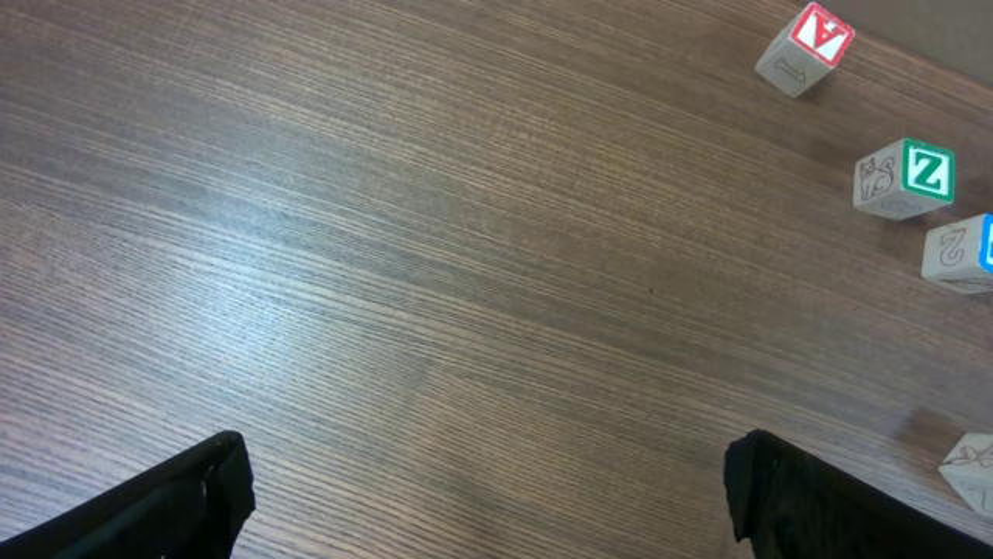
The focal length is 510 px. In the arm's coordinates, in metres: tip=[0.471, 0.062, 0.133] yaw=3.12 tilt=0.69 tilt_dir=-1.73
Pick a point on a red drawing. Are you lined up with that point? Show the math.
Red drawing: pixel (823, 33)
Where the gripper would land, going straight down: (461, 421)
Offset right in the image ≈ 0.185 m
Offset up in the image ≈ 0.201 m
Image right, in the arm's axes = (cos(yaw), sin(yaw)) = (cos(3.12), sin(3.12)) = (-1.000, 0.022)
Image up, in the arm's axes = (-sin(yaw), cos(yaw)) = (-0.022, -1.000)
Move = offset right × image right + offset up × image up = 0.185 × (-1.000, 0.022) + 0.201 × (-0.022, -1.000) = (-0.189, -0.197) m
Target = tip + move = (0.471, 0.062) + (-0.189, -0.197) = (0.282, -0.135) m
Length of the move = √((-0.189)² + (-0.197)²) = 0.273 m
Lined up (within 0.02 m)? 0.273 ≥ 0.02, so no
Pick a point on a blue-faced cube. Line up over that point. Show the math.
Blue-faced cube: pixel (956, 266)
Where the gripper would land, going straight down: (461, 421)
Offset right in the image ≈ 0.254 m
Offset up in the image ≈ 0.080 m
Image right, in the arm's axes = (cos(yaw), sin(yaw)) = (cos(3.12), sin(3.12)) = (-1.000, 0.022)
Image up, in the arm's axes = (-sin(yaw), cos(yaw)) = (-0.022, -1.000)
Move = offset right × image right + offset up × image up = 0.254 × (-1.000, 0.022) + 0.080 × (-0.022, -1.000) = (-0.256, -0.074) m
Target = tip + move = (0.471, 0.062) + (-0.256, -0.074) = (0.215, -0.012) m
Length of the move = √((-0.256)² + (-0.074)²) = 0.266 m
Lined up before moving (within 0.02 m)? 0.266 ≥ 0.02, so no
